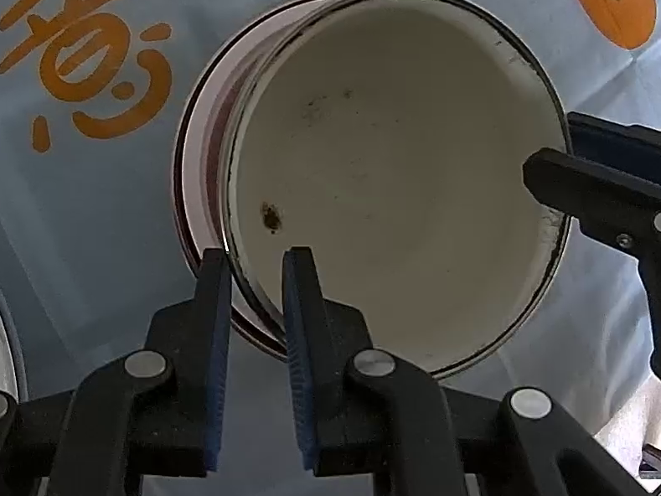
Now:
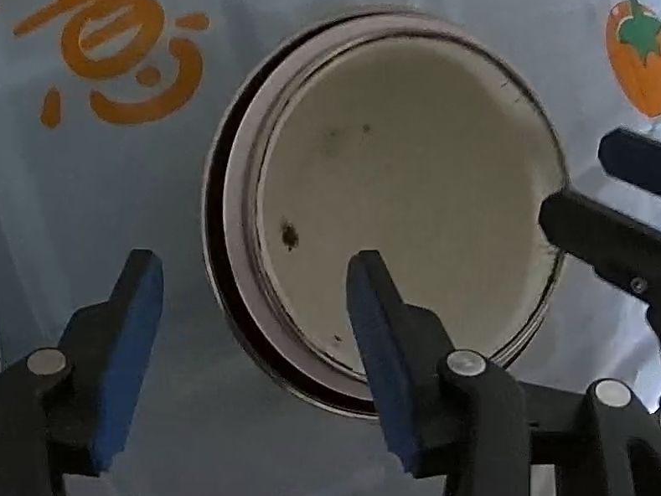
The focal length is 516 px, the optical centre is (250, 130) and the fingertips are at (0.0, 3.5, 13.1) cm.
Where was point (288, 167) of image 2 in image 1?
[265, 149]
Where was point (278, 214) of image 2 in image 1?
[256, 199]
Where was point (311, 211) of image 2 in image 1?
[294, 189]
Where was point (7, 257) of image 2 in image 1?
[21, 274]
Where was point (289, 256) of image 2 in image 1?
[271, 239]
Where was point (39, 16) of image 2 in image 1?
[17, 52]
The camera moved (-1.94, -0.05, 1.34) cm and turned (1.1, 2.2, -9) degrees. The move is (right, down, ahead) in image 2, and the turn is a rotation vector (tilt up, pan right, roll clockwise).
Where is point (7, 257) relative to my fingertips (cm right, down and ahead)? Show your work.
Same point in image 1: (21, 274)
Lens distortion: too large to triangulate
Depth by eye ≈ 17.6 cm
Right of the camera ≈ -9.2 cm
Down from the camera ≈ 4.8 cm
Offset = (right, down, depth) − fingertips = (-9.2, 4.8, 17.6) − (0.0, 3.5, 13.1) = (-9.2, 1.3, 4.5) cm
Between the fingers? no
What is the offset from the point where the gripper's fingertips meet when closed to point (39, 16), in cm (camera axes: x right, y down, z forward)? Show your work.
Same point in image 1: (17, 52)
Lens distortion: too large to triangulate
Depth by eye ≈ 19.7 cm
Right of the camera ≈ -8.7 cm
Down from the camera ≈ -4.7 cm
Offset = (right, down, depth) − fingertips = (-8.7, -4.7, 19.7) − (0.0, 3.5, 13.1) = (-8.7, -8.2, 6.6) cm
Between the fingers? no
